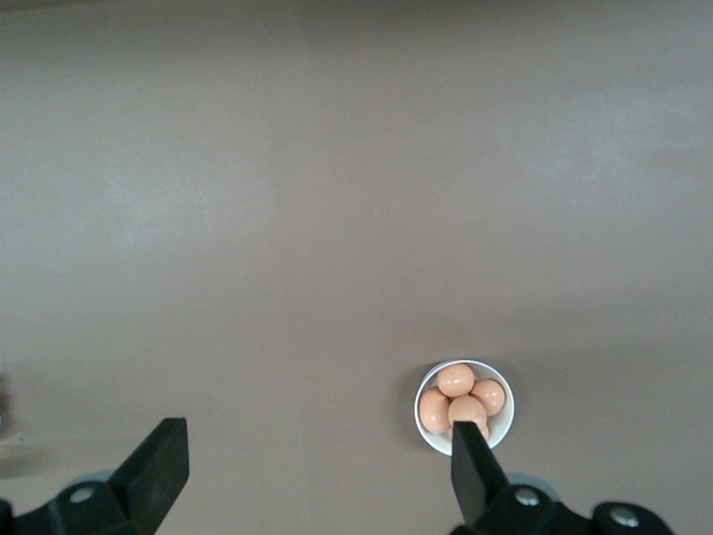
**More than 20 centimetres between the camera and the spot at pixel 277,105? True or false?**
True

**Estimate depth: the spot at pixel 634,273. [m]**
Somewhere near 0.564 metres.

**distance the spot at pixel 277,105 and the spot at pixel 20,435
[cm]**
The distance is about 54.3 centimetres.

